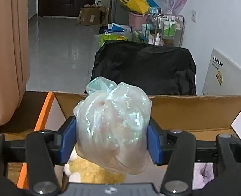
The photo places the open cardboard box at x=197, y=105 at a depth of 337 millimetres.
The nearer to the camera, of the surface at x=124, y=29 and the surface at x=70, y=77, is the surface at x=70, y=77.
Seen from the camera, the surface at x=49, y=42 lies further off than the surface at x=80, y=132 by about 2835 millimetres.
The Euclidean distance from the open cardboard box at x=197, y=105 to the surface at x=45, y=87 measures 1835 millimetres.
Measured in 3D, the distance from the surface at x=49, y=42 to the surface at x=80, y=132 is 3095 millimetres.
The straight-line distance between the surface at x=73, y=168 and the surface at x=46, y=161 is 146 millimetres.
